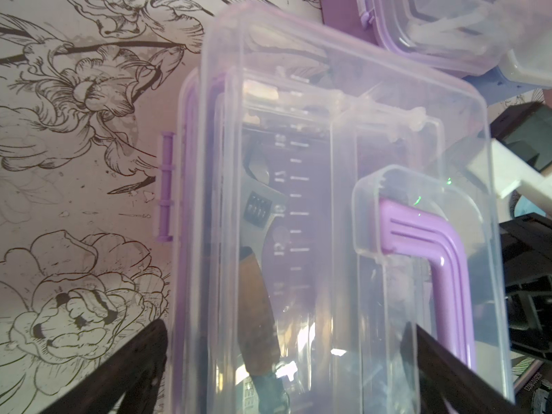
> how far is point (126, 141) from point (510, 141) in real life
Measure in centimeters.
24.0 cm.
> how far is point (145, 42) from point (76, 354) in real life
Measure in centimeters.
20.7 cm.
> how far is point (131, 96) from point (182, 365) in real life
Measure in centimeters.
17.1 cm.
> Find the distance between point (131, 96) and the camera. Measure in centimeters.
17.2 cm.
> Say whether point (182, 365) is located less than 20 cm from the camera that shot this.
Yes.
